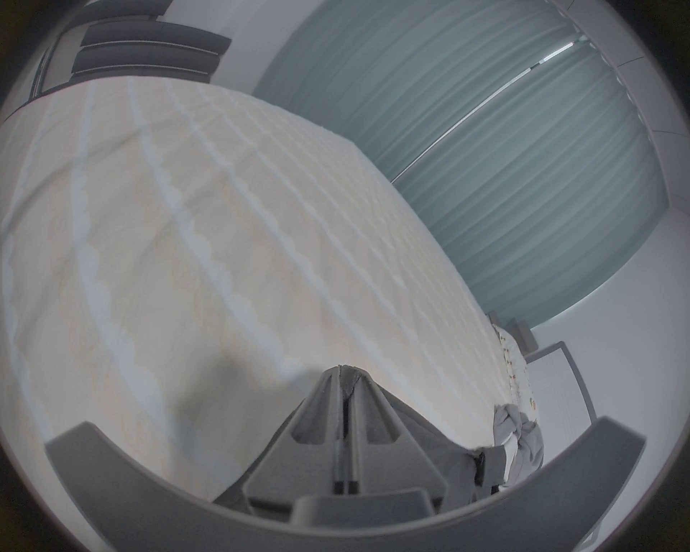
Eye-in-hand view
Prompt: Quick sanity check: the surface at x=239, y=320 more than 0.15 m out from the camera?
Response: No.

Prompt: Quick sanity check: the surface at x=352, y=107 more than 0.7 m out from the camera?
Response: Yes.

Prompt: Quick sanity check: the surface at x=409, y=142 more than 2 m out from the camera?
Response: No.

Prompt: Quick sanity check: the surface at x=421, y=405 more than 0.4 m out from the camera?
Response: No.

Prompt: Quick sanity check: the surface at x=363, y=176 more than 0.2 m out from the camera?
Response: Yes.

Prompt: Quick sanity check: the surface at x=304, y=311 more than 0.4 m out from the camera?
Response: No.

